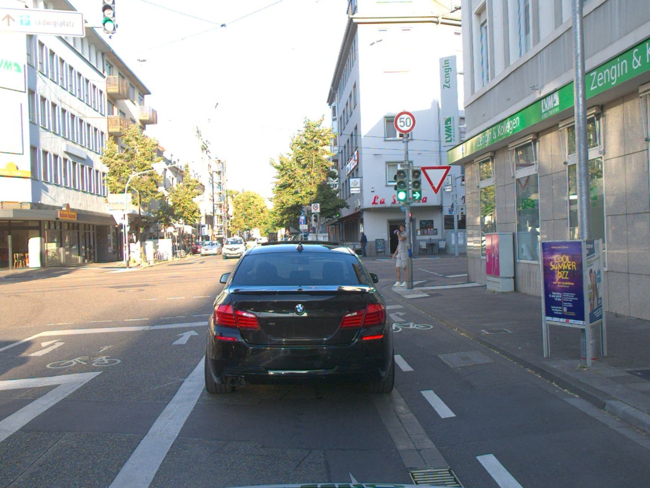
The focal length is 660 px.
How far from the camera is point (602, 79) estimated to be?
9.93 metres

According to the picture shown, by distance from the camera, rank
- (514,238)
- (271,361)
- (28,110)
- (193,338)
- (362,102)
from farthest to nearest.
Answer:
(362,102) → (28,110) → (514,238) → (193,338) → (271,361)

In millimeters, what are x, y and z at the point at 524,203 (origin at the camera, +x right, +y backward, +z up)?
(4551, -15023, 882)

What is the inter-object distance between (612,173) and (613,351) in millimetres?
4059

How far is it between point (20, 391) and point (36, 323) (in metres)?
6.14

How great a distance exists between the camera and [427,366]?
781 cm

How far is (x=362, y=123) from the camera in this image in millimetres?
46866

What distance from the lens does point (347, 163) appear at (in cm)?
5777

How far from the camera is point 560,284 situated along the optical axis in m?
7.28

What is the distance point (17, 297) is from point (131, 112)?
151ft

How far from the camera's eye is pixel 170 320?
41.0ft

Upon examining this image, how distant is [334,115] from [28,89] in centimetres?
3850

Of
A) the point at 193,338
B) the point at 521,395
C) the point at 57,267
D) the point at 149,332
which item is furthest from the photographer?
the point at 57,267

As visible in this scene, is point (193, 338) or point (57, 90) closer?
point (193, 338)

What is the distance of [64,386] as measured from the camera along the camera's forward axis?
23.0 ft

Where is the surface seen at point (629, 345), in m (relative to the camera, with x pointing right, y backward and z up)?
(3.64, -7.89, -1.15)

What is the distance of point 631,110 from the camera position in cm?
1000

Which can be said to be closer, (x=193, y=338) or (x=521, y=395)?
(x=521, y=395)

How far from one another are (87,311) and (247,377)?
9.71 m

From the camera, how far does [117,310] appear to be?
14.3 metres

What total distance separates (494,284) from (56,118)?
33.9 m

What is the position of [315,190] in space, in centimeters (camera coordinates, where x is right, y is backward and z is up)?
(-73, -4976, 388)

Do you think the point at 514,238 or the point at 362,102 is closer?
the point at 514,238
